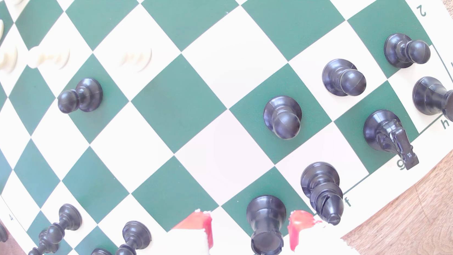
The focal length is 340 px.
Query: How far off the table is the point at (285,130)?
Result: About 1.2 inches.
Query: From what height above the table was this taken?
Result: About 6.3 inches.
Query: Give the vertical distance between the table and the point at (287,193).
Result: About 0.0 inches.
